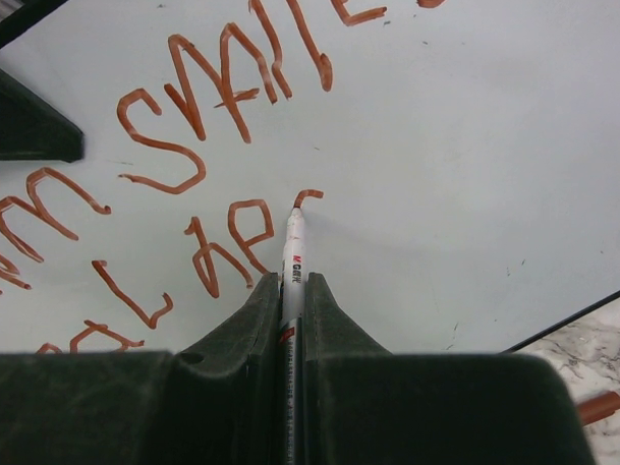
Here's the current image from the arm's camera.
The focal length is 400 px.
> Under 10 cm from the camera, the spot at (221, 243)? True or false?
false
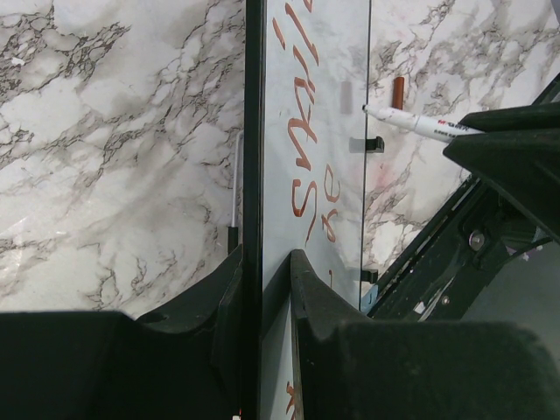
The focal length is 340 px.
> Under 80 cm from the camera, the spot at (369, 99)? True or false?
true
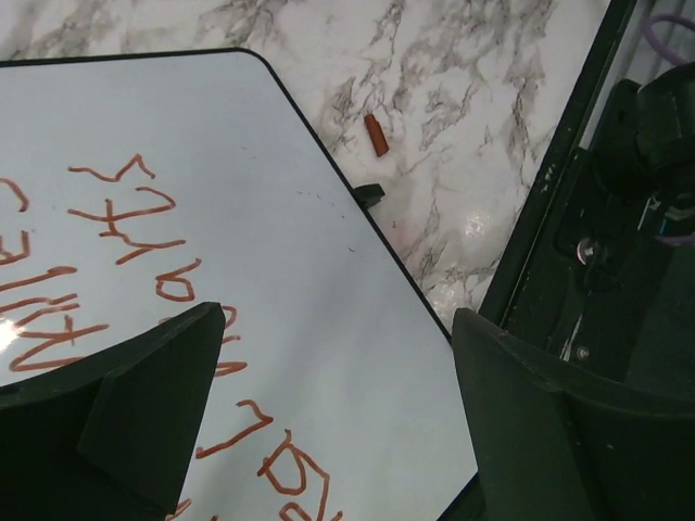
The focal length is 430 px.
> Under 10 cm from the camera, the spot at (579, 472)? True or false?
true
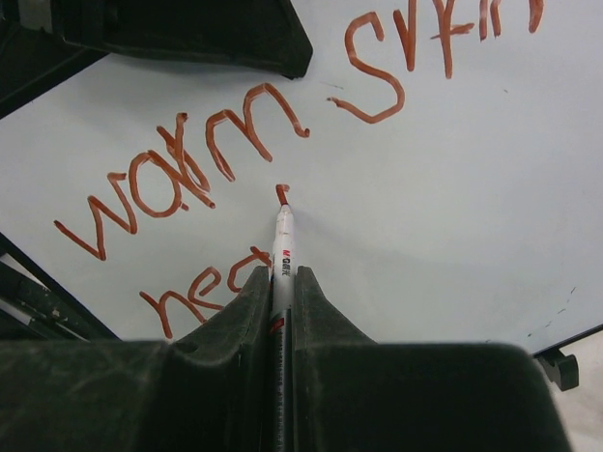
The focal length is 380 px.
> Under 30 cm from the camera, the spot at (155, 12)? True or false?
true
